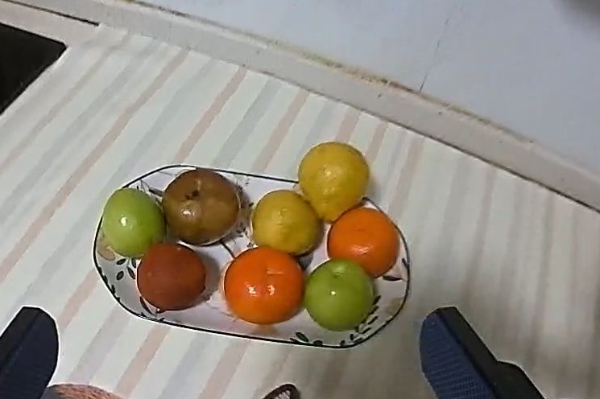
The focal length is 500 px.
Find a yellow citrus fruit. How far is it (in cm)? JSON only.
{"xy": [333, 168], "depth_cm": 40.5}
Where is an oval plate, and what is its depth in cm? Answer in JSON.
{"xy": [208, 314], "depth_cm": 39.7}
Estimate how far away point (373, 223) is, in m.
0.403
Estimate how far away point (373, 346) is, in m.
0.396
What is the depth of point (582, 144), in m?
0.453
